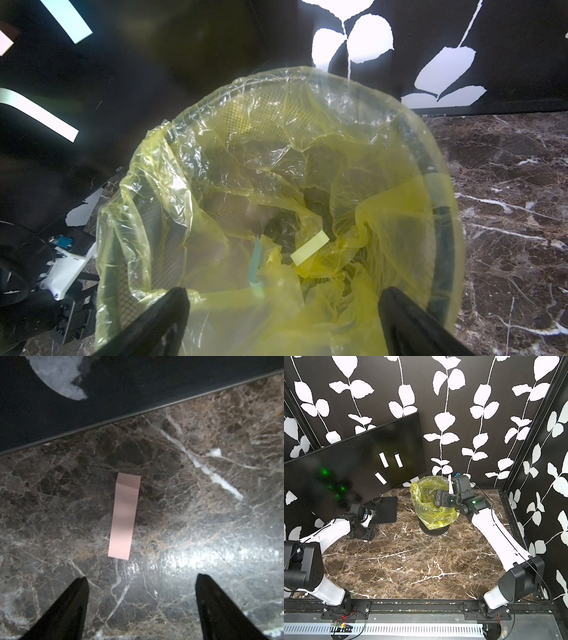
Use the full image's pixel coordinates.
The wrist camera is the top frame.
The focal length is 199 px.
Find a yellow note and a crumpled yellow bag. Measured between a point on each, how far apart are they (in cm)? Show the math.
Yellow note: at (310, 247), depth ≈ 32.4 cm
Crumpled yellow bag: at (277, 138), depth ≈ 23.6 cm
Difference in the image plane ≈ 15.6 cm
Depth difference = 32.4 - 23.6 = 8.8 cm
Straight-line distance = √(difference in the image plane² + depth difference²) = √(15.6² + 8.8²) = 17.9 cm
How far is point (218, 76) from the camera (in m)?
0.29
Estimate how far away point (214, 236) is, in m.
0.23
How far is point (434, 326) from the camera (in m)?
0.07
